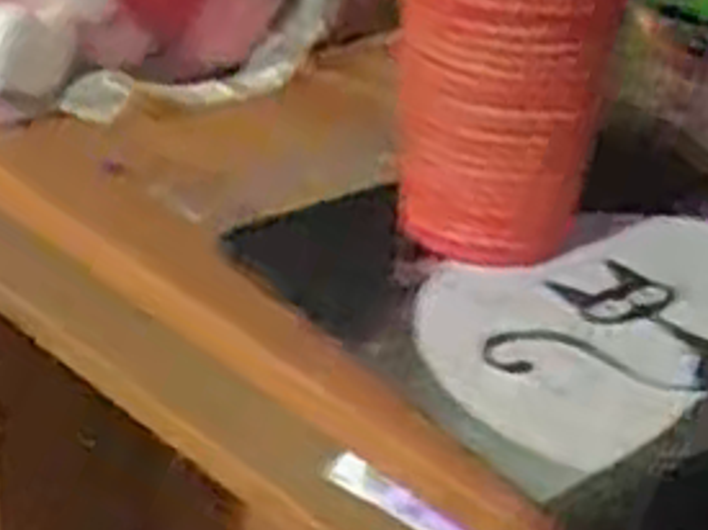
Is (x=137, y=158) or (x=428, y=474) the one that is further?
(x=137, y=158)

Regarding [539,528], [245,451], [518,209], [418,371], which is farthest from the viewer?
[245,451]

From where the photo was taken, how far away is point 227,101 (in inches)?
25.94

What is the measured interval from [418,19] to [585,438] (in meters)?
0.15

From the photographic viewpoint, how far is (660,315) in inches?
20.56

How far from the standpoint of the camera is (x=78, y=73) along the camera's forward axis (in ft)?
2.10

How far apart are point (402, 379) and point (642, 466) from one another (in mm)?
82

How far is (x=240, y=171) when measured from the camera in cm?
61.0

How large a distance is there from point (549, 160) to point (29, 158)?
0.21 meters

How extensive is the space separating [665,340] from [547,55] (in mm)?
104

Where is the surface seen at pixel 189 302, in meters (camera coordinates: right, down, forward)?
(-0.056, 0.013, 0.527)

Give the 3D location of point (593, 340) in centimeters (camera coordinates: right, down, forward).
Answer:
(8.0, 2.5, 50.7)

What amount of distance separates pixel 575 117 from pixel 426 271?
7.7 centimetres

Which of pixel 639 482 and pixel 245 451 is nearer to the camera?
pixel 639 482

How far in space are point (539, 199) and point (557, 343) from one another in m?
0.06

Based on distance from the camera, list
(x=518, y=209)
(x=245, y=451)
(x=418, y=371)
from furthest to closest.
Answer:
(x=245, y=451), (x=518, y=209), (x=418, y=371)

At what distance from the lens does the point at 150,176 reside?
60.0 centimetres

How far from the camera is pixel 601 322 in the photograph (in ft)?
1.70

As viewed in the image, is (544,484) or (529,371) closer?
(544,484)

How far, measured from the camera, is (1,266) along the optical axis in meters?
0.66

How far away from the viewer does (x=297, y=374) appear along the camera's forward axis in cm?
48.7

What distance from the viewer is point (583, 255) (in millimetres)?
551

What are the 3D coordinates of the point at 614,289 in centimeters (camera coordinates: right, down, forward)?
(9.1, 0.9, 53.4)
